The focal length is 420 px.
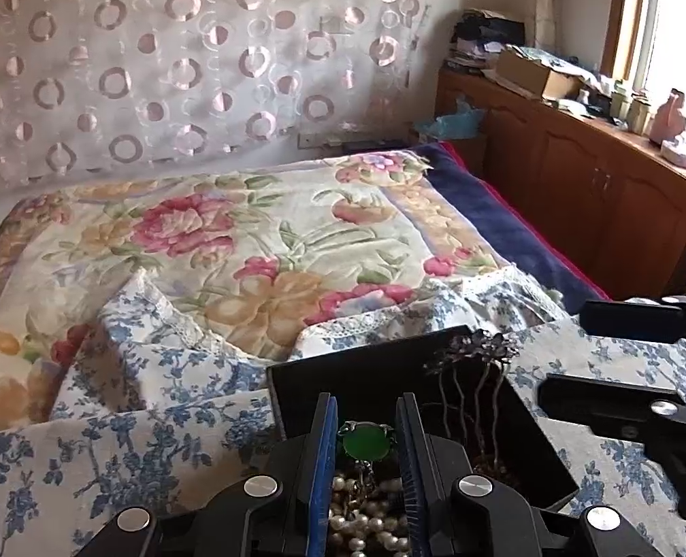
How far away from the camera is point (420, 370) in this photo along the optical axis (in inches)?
9.92

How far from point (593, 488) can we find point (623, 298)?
1.34 metres

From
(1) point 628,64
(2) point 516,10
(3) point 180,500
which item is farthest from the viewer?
(2) point 516,10

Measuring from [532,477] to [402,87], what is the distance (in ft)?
6.86

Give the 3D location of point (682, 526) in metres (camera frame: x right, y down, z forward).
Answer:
(0.231, 0.167, 0.176)

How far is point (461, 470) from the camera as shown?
0.08 metres

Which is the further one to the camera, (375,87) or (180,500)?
(375,87)

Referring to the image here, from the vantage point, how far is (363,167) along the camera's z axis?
130.0 cm

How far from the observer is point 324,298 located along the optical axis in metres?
0.78

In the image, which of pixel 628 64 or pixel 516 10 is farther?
pixel 516 10

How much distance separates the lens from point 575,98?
145.4cm

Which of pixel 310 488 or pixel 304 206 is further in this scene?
pixel 304 206

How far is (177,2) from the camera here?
140.7 centimetres

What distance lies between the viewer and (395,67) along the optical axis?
189.6 cm

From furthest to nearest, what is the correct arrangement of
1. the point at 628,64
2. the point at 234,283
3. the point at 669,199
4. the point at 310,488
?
the point at 628,64
the point at 669,199
the point at 234,283
the point at 310,488

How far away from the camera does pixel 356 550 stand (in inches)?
6.85

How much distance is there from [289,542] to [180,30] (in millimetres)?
1946

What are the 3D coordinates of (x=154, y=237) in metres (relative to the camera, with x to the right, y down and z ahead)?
(-0.466, -0.107, 0.962)

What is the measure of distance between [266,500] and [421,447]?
0.04m

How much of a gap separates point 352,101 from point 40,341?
5.742 feet

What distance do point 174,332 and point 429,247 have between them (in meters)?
0.59

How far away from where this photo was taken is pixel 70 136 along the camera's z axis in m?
1.55

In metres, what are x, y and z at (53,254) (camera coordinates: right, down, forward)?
(-0.710, -0.068, 0.847)
